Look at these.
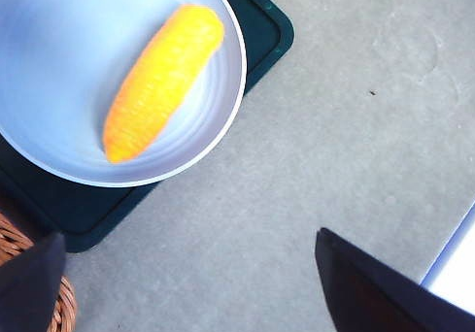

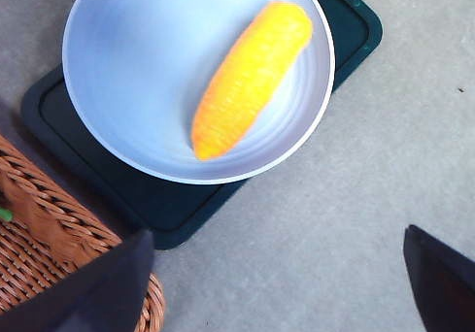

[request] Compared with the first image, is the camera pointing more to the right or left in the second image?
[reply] left
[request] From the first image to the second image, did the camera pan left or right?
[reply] left
